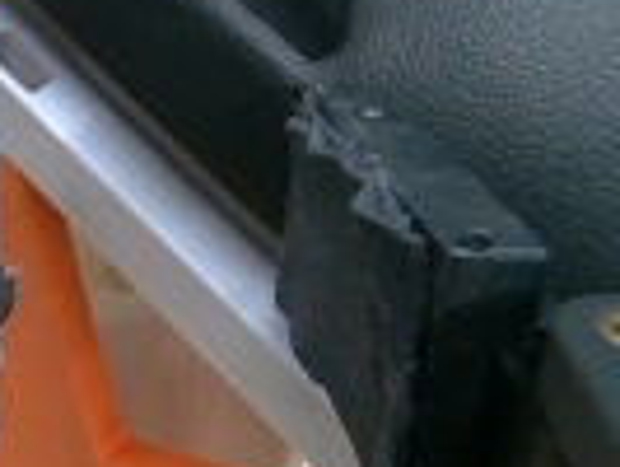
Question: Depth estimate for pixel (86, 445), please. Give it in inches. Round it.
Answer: Pixel (86, 445) is at a depth of 7 in.

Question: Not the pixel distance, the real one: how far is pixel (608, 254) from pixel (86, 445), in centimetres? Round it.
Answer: Going straight from pixel (608, 254) to pixel (86, 445) covers 10 cm.

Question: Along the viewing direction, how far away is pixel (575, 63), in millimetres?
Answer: The estimated depth of pixel (575, 63) from the camera is 104 mm.

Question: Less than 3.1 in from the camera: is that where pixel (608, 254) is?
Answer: No

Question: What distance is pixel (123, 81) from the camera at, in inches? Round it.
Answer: In camera coordinates, pixel (123, 81) has a depth of 5 in.

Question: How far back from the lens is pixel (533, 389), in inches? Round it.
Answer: Measured from the camera, pixel (533, 389) is 3 in away.

